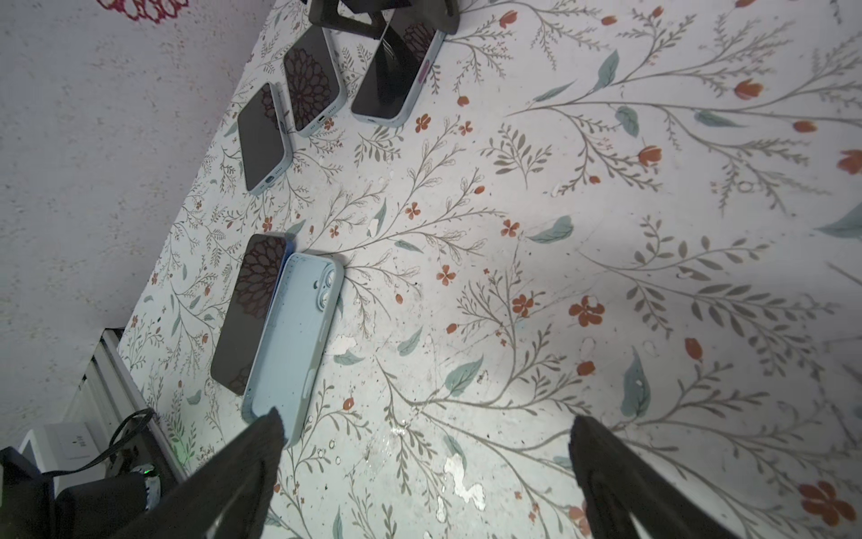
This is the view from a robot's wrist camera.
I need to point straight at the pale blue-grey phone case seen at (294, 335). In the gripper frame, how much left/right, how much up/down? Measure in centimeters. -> left: 12.0, down: 9.4
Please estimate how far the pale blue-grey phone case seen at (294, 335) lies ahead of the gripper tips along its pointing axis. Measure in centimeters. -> 15.8
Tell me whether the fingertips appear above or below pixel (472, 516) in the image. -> above
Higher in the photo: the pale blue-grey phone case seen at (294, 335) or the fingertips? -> the pale blue-grey phone case seen at (294, 335)
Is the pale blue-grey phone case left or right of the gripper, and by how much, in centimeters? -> left: 12.0
